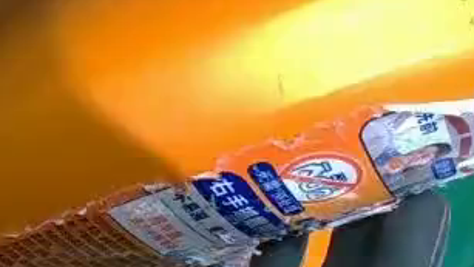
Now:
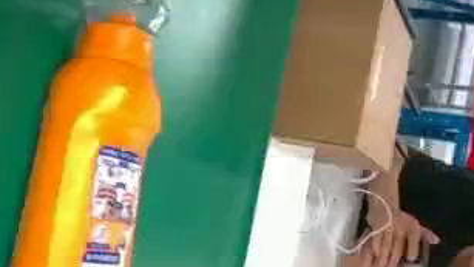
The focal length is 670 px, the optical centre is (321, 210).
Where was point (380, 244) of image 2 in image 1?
out of view
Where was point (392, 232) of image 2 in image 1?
out of view
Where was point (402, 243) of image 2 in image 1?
out of view
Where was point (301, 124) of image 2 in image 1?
out of view
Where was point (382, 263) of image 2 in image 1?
out of view
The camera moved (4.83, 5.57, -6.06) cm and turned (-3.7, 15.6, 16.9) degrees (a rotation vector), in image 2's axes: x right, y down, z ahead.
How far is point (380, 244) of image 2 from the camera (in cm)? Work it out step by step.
In image 1: out of view, so can't triangulate
Estimated depth ~ 129.0 cm
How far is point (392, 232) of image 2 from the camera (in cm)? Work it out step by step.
In image 1: out of view, so can't triangulate
Estimated depth ~ 128.6 cm
